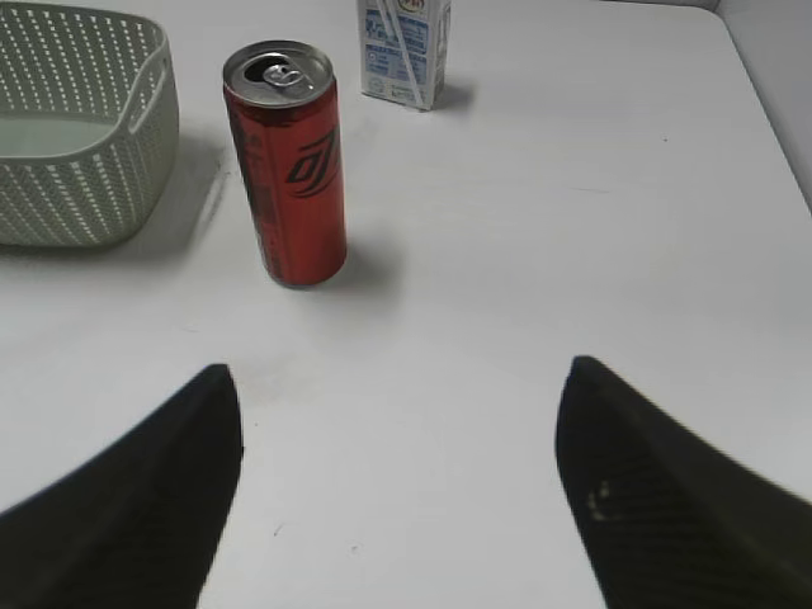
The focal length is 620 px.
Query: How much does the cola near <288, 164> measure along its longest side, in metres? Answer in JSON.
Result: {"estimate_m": 0.140}
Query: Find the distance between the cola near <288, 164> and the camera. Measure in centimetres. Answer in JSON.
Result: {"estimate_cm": 30.5}
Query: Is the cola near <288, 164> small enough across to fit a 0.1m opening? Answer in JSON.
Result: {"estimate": true}
